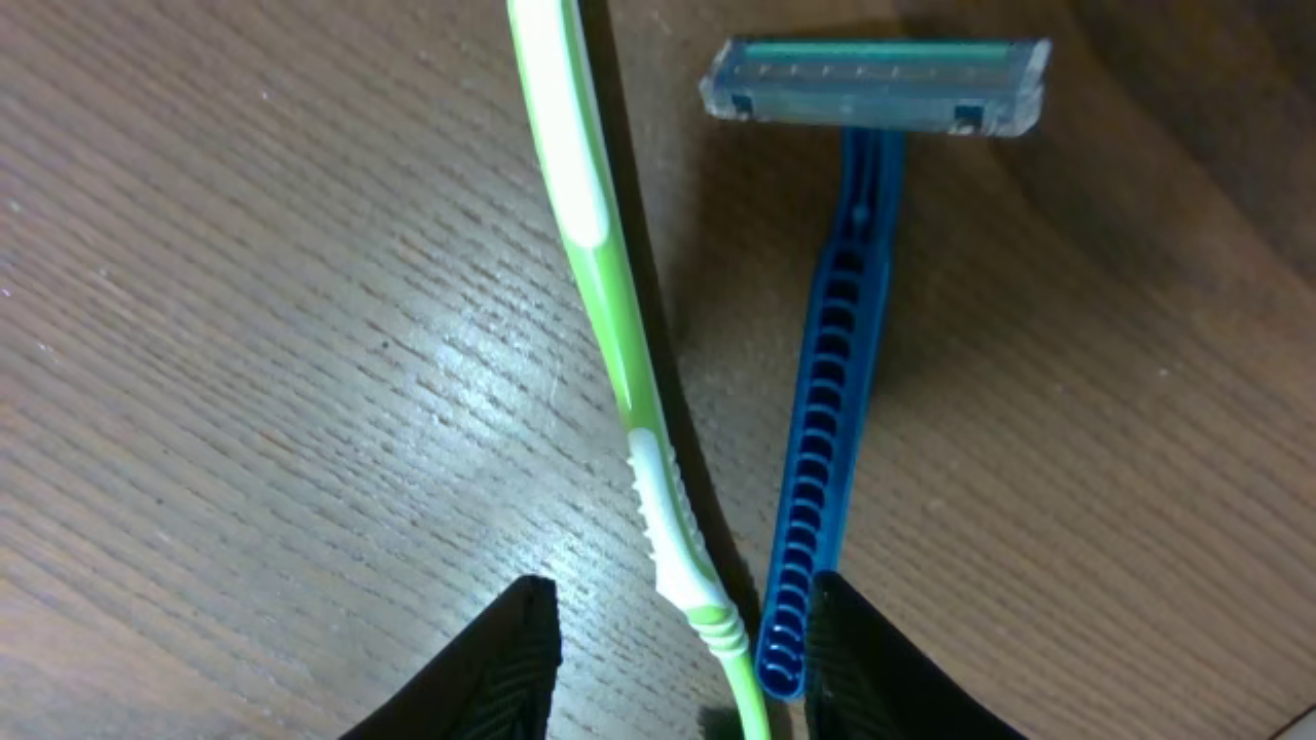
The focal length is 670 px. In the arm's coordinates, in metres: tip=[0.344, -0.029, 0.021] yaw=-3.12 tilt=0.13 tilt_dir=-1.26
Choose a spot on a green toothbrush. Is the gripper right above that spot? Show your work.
Green toothbrush: pixel (556, 79)
Going straight down, the gripper lands at: (662, 533)
Error right in the image ~ -0.015 m
Error up in the image ~ 0.071 m
Image right, in the arm's axes = (cos(yaw), sin(yaw)) = (cos(-3.12), sin(-3.12)) = (-1.000, -0.022)
Image up, in the arm's axes = (-sin(yaw), cos(yaw)) = (0.022, -1.000)
Move = error right * image right + error up * image up = -0.015 * (-1.000, -0.022) + 0.071 * (0.022, -1.000) = (0.017, -0.071) m
Goal = tip + move = (0.344, -0.029) + (0.017, -0.071) = (0.361, -0.100) m
Distance to move = sqrt(0.017**2 + (-0.071)**2) = 0.073 m
Lined up (within 0.02 m)? 0.073 >= 0.02, so no
